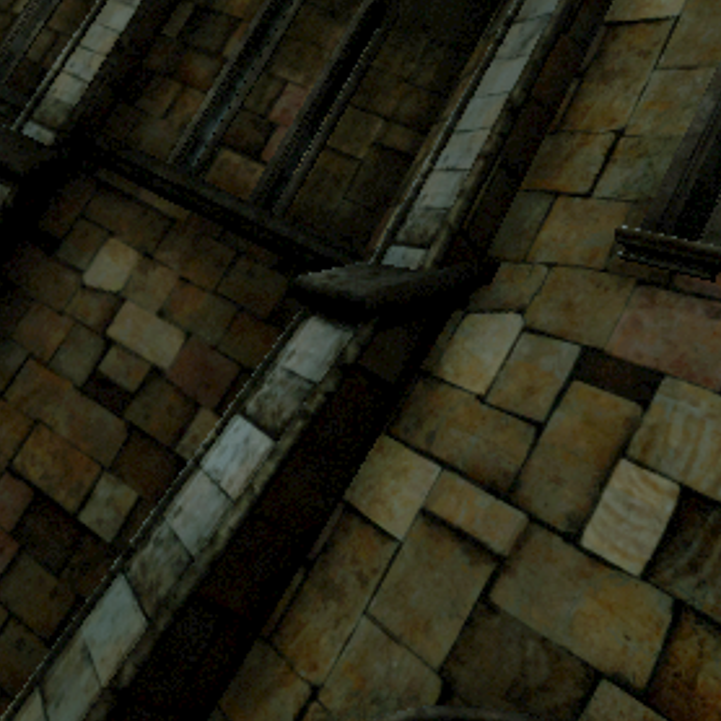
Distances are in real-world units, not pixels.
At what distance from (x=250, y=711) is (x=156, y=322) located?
11.4 ft

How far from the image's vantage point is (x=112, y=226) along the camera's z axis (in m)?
7.60

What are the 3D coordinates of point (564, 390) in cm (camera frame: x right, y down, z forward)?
(99, 10, 457)

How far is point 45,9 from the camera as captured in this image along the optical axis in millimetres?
8510

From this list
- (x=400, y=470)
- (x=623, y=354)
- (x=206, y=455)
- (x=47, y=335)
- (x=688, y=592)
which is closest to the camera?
(x=688, y=592)

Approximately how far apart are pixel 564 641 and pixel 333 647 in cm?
121

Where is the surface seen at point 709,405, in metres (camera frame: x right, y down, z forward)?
(1.53, 0.15, 4.20)

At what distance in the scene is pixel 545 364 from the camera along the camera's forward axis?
4.72m

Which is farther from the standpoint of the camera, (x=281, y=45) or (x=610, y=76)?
(x=281, y=45)

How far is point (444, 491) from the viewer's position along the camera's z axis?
473cm

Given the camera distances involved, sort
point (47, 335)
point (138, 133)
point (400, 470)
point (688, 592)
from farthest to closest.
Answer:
point (138, 133), point (47, 335), point (400, 470), point (688, 592)

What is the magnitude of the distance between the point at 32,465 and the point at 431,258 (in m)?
4.07

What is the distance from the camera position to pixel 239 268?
7.34m

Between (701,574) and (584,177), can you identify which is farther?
(584,177)

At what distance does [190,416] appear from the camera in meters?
7.05

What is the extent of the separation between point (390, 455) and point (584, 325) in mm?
1307

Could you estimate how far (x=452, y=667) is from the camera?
14.0 ft

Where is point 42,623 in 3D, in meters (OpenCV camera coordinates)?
(-2.53, 2.02, 6.74)

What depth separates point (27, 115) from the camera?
757cm

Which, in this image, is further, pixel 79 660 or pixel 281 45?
pixel 281 45

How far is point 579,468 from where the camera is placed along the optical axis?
14.3 ft

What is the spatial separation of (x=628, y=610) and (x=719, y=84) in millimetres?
2735

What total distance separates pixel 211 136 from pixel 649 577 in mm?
5690
